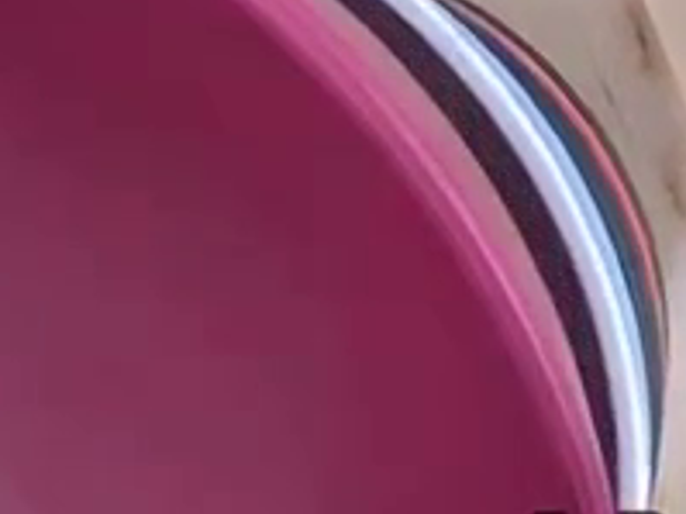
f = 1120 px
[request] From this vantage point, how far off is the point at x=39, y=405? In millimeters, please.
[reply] approx. 132 mm
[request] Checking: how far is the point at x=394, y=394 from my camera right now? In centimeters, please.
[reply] approx. 11.0 cm
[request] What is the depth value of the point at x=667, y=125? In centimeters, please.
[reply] approx. 26.9 cm
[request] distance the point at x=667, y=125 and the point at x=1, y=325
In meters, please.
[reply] approx. 0.185 m
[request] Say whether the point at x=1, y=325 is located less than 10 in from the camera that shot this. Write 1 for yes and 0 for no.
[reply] 1
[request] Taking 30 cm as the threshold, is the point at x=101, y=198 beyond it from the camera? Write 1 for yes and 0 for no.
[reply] 0
